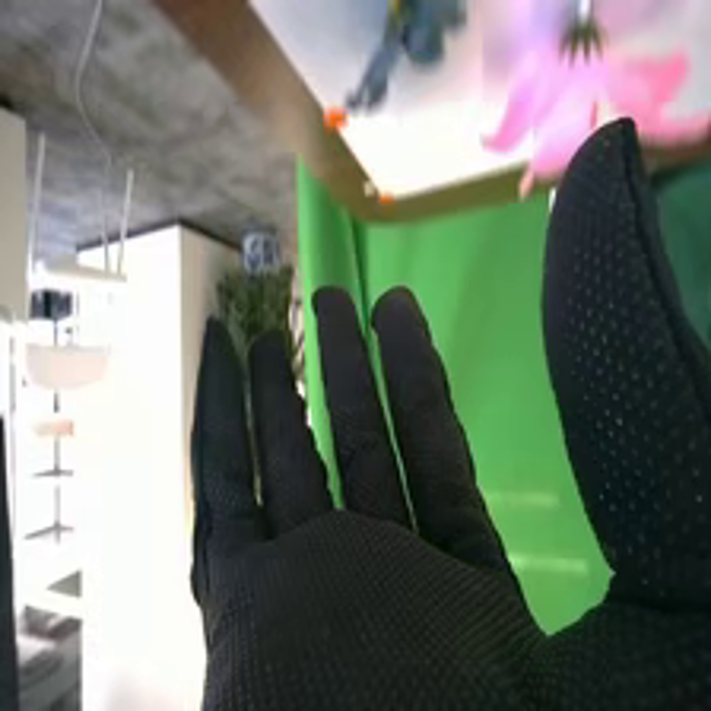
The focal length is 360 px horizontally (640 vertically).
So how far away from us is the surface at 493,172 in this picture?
23 cm.
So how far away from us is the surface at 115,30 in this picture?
142 cm.
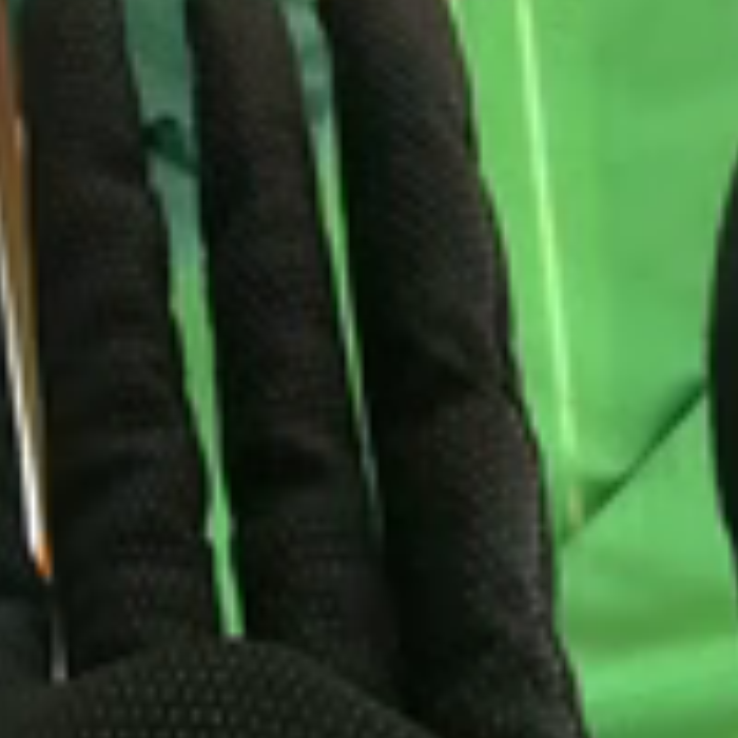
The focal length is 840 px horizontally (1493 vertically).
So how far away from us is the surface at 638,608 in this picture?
140 cm.
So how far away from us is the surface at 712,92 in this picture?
147 cm.
